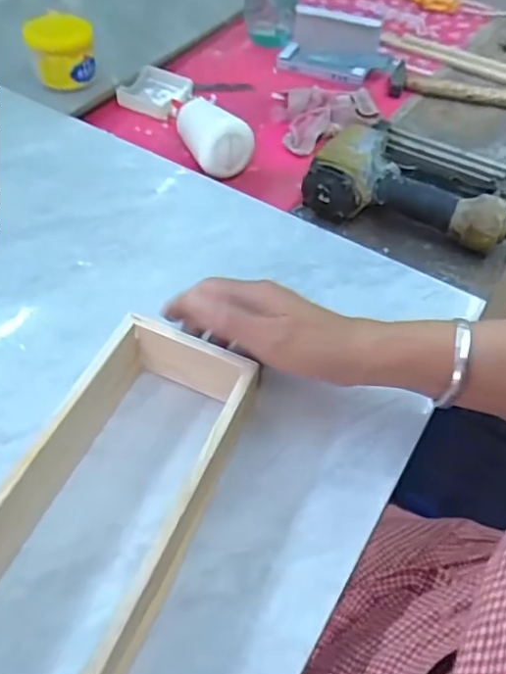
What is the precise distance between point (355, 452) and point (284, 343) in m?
0.10

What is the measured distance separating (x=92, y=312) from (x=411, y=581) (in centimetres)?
32.9

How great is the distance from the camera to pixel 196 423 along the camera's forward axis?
1.327 feet

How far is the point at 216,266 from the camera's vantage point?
0.51m

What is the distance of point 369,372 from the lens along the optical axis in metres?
0.36

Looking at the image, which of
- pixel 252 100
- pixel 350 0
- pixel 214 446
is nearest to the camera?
pixel 214 446

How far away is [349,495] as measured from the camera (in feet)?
1.24

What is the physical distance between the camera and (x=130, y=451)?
391 millimetres

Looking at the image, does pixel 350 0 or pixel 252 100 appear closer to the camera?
pixel 252 100

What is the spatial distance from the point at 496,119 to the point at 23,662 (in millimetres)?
737

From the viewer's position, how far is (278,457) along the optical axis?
39.0 centimetres

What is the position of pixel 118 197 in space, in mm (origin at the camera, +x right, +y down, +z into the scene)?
(-138, -143, 558)

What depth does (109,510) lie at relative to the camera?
1.194 feet

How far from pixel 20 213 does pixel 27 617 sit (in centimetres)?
36.7

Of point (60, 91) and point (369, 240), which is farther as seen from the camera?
point (60, 91)

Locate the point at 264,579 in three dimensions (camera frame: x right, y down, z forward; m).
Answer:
(0.007, 0.152, 0.343)

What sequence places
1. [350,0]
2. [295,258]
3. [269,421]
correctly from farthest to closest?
[350,0] → [295,258] → [269,421]

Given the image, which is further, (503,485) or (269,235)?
(503,485)

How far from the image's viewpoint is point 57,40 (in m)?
0.64

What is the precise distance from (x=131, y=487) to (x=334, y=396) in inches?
6.39

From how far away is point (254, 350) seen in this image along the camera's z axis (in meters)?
0.36

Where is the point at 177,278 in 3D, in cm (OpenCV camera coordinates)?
(-6.8, -5.3, 49.1)

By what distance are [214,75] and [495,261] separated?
0.47m
